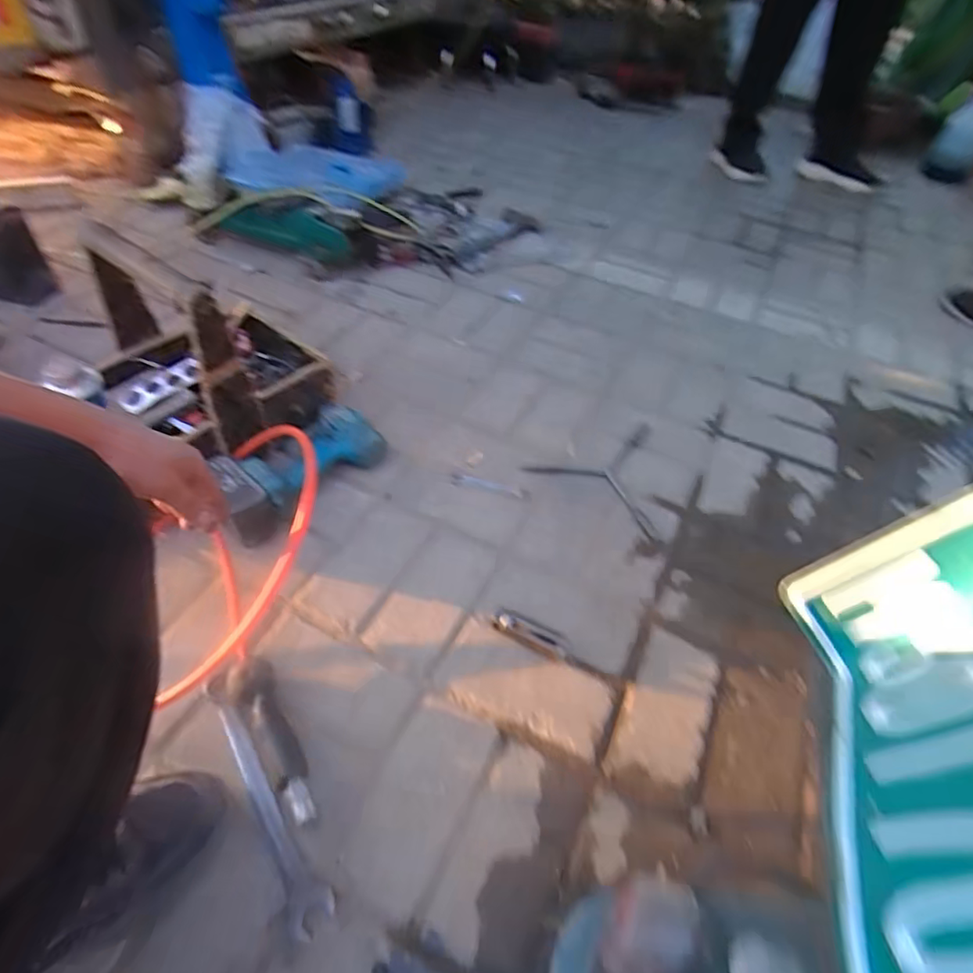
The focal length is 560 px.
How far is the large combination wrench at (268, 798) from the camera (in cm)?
52.9
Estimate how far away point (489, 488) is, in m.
0.811
